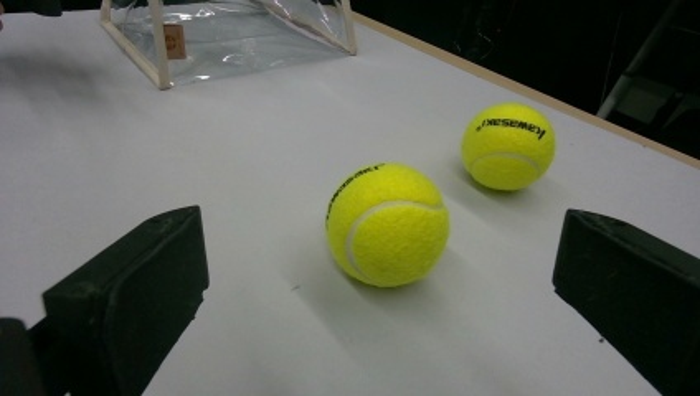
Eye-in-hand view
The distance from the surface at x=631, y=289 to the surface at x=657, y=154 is 15.9 in.
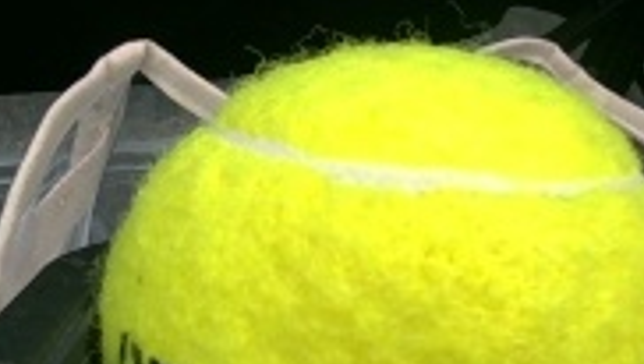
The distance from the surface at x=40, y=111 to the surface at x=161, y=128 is 8.3 in.
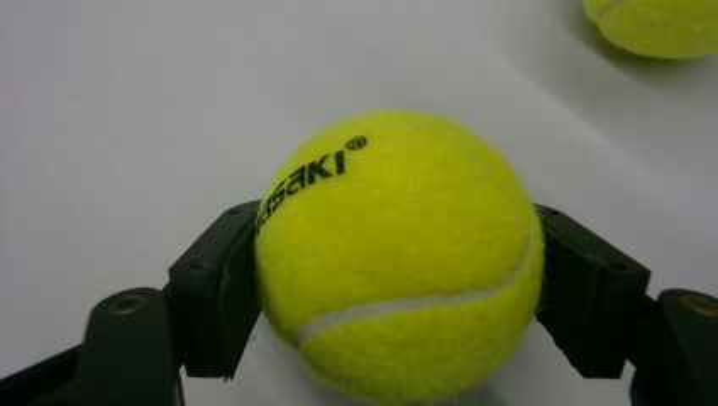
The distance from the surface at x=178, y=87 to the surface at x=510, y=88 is 5.2 in.
